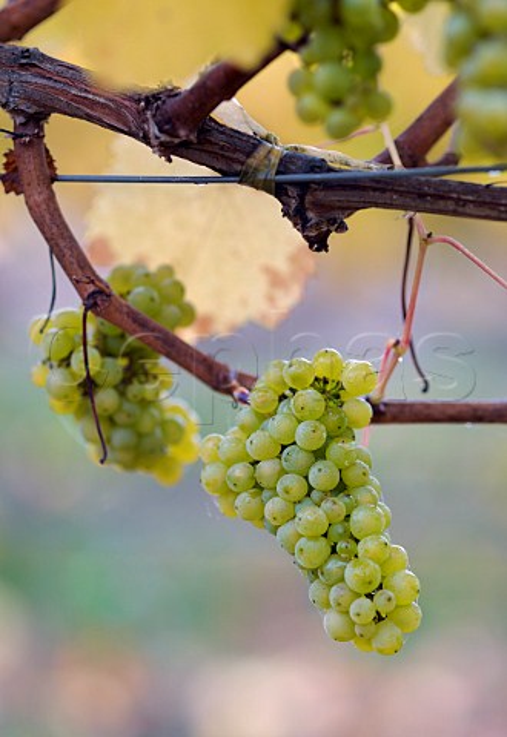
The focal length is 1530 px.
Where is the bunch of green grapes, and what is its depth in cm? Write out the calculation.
Location: (318, 493)
Edge pixels: (269, 364), (386, 653)
Span in pixels = sqrt((386 - 269)^2 + (653 - 364)^2) = 312 px
Physical span: about 12.0 cm
Distance = focal length * physical span / span in pixels = 1530 * 12.0 / 312 = 58.8 cm
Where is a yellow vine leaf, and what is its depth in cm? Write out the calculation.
Location: (202, 240)
Edge pixels: (99, 185), (300, 295)
Span in pixels = sqrt((300 - 99)^2 + (295 - 185)^2) = 229 px
Physical span: about 11.9 cm
Distance = focal length * physical span / span in pixels = 1530 * 11.9 / 229 = 79.5 cm
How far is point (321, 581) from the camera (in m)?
0.587
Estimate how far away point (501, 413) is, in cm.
66.8
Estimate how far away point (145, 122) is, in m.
0.554
